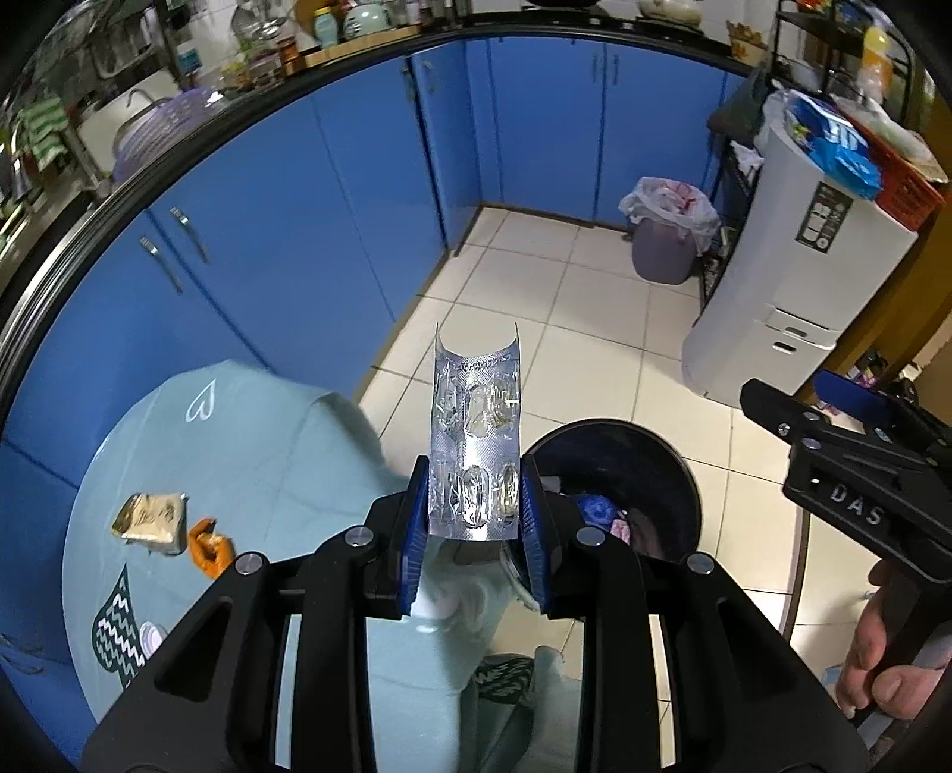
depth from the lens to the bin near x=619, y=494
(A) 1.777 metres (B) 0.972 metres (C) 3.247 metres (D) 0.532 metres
(D) 0.532 metres
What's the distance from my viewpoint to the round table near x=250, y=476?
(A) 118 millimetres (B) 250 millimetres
(B) 250 millimetres
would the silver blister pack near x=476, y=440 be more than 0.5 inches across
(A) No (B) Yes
(B) Yes
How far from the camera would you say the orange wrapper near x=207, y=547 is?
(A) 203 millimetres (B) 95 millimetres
(A) 203 millimetres
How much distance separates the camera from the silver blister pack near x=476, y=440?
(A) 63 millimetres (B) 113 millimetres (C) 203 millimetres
(B) 113 millimetres
